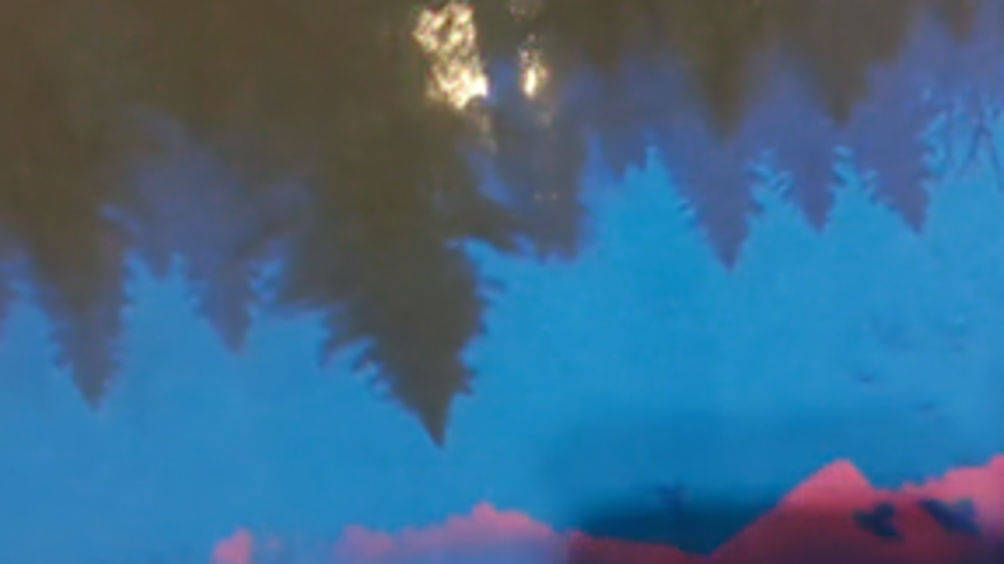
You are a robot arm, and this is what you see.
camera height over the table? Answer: The camera is at 41.4 centimeters.
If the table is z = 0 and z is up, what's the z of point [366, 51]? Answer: It's 0.0 centimeters up.
